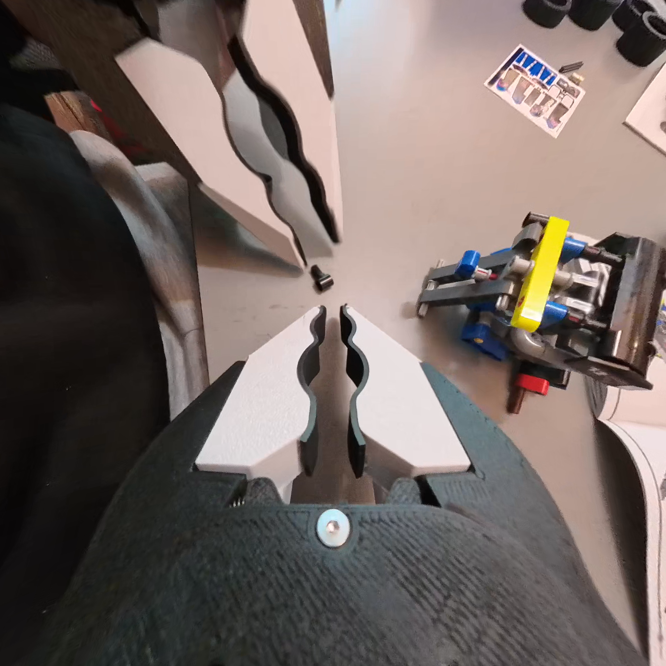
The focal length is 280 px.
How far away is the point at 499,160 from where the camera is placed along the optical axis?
8.78 inches

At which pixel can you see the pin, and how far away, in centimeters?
(321, 278), 16.4 centimeters

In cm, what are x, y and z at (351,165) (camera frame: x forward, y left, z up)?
(19.5, -1.3, 11.6)

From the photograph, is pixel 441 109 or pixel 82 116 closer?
pixel 441 109

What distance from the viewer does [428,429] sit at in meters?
0.072

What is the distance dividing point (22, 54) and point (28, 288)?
0.628 feet

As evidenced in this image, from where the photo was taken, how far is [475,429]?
7.2 cm

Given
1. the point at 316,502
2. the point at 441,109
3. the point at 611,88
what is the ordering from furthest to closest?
the point at 611,88, the point at 441,109, the point at 316,502

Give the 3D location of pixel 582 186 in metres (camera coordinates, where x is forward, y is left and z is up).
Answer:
(0.232, -0.207, 0.122)

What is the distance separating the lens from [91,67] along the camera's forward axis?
0.292 feet

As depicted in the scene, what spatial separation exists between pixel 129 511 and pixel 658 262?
0.199 meters

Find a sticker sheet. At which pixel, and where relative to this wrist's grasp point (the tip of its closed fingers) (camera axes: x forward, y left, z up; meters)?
(533, 90), offset (0.102, -0.183, 0.207)

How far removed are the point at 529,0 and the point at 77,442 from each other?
516 mm

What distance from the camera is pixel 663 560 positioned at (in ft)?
0.473

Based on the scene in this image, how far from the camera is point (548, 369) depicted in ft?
0.530

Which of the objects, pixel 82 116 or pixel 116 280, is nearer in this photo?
pixel 116 280

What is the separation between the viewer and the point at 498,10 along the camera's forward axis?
0.919 ft

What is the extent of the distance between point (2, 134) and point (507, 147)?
1.062 ft

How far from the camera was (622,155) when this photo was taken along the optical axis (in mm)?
252
